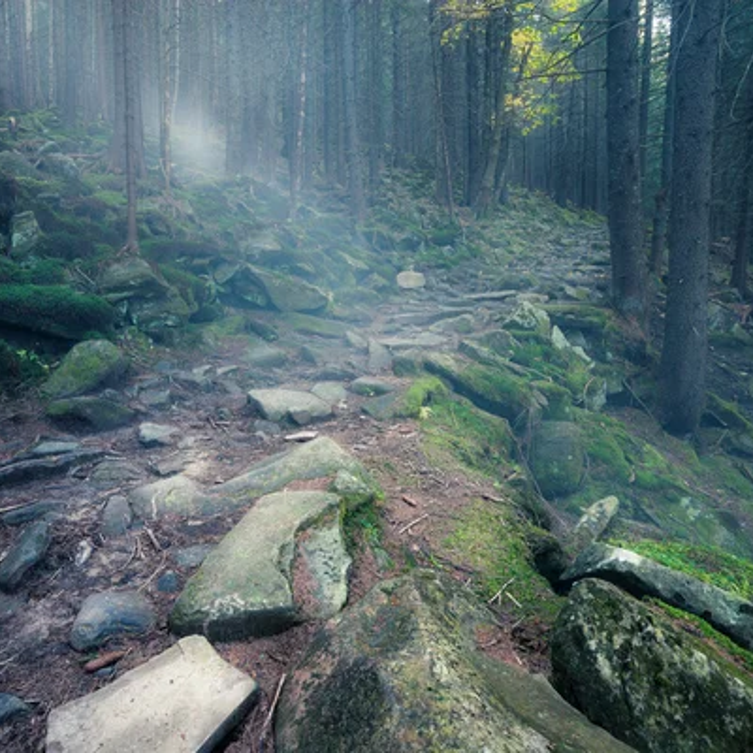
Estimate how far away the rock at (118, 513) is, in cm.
373.4
